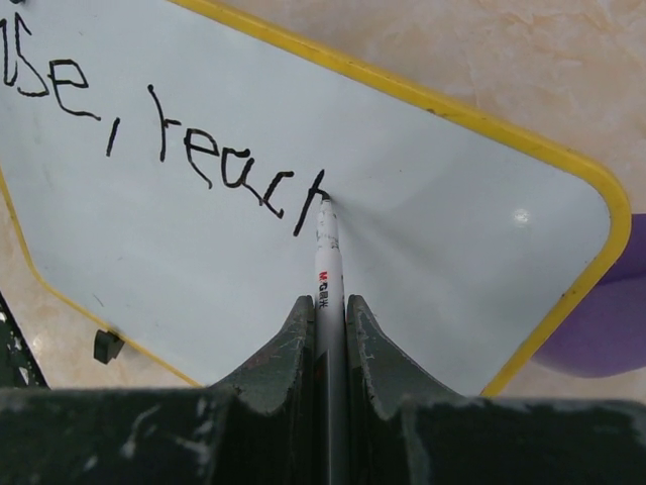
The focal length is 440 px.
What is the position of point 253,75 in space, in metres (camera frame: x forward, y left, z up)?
(0.173, 0.027, 0.065)

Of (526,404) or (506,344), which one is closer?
(526,404)

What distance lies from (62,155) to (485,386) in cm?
26.9

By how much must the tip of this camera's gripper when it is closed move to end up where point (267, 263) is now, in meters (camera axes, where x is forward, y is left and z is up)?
(0.078, 0.033, 0.011)

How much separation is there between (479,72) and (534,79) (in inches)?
1.83

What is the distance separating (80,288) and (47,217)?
6.5 centimetres

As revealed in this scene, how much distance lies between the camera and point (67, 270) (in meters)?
0.35

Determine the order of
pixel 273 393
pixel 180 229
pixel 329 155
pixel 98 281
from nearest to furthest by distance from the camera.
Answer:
pixel 273 393 < pixel 329 155 < pixel 180 229 < pixel 98 281

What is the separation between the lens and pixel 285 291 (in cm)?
23.2

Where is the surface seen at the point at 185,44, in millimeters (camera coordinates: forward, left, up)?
(182, 56, 81)

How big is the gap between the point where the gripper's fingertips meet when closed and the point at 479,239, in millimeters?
60

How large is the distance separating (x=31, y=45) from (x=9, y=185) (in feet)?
0.43

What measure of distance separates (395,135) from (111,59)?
140mm

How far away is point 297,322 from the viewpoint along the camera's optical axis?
115 mm

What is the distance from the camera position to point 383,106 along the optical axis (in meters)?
0.15

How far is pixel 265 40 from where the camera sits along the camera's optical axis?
0.16 metres

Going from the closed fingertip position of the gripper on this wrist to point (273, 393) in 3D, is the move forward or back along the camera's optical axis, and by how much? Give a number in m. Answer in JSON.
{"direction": "back", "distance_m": 0.075}

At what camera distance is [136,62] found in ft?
0.65

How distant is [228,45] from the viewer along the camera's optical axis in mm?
172

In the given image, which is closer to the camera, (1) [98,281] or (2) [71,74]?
(2) [71,74]

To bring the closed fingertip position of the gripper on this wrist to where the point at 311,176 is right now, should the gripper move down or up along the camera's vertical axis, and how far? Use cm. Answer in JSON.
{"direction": "up", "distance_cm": 4.9}

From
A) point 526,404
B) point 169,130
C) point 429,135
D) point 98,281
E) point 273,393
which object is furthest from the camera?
point 98,281

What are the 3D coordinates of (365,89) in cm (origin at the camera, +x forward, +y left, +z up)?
(15.3, -1.5, 5.4)

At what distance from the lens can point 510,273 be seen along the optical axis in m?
0.16

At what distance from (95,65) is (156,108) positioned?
0.04 m

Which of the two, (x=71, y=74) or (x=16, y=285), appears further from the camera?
(x=16, y=285)

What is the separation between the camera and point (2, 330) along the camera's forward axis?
41.9 centimetres
